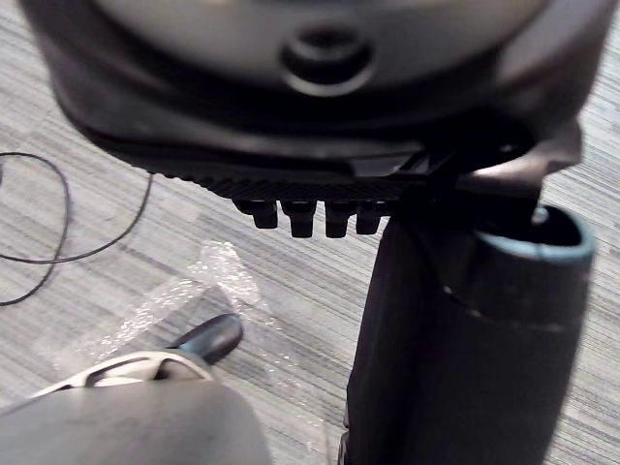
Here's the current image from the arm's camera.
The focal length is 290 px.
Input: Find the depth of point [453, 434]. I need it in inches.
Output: 1.9 inches
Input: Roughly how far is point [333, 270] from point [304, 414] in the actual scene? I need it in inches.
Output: 11.1 inches
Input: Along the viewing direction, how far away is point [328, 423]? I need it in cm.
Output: 55.6 centimeters
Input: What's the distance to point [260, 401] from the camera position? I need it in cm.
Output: 55.1 centimeters
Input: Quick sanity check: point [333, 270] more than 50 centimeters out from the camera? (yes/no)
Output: yes
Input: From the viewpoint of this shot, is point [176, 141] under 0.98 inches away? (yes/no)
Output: no
